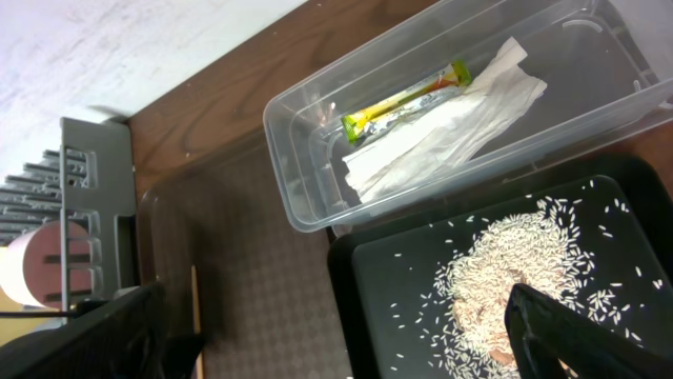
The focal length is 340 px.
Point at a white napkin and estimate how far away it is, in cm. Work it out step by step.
Position in the image: (431, 143)
Edge pixels: (357, 193), (524, 73)
Size in pixels = √((524 - 357)² + (193 - 73)²) = 206 px
True size ≈ 19.3 cm
Distance = focal length · true size / size in pixels = 340 · 19.3 / 206 = 31.9 cm
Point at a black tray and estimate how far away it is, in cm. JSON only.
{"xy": [365, 264], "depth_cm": 36.2}
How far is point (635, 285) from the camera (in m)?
0.266
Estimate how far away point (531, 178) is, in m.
0.308
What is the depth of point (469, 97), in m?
0.323
